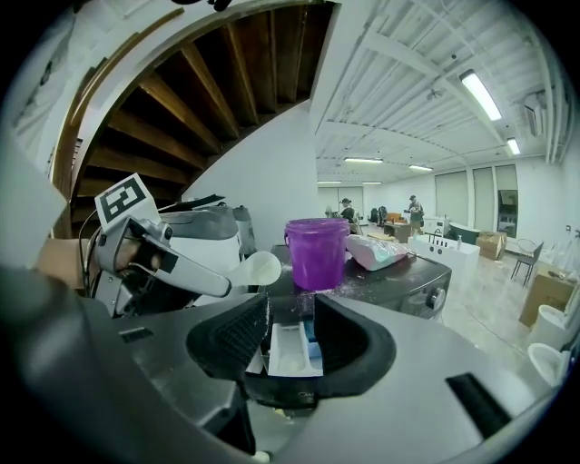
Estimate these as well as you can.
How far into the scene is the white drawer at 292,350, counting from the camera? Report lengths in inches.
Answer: 9.8in
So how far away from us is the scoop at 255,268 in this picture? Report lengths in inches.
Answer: 6.9in
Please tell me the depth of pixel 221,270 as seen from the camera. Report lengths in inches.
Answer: 17.3in
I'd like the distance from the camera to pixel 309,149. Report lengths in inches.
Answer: 61.8in
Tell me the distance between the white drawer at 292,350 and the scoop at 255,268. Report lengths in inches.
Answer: 9.0in
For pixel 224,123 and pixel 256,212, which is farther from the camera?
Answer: pixel 256,212
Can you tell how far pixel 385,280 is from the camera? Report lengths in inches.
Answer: 12.7in
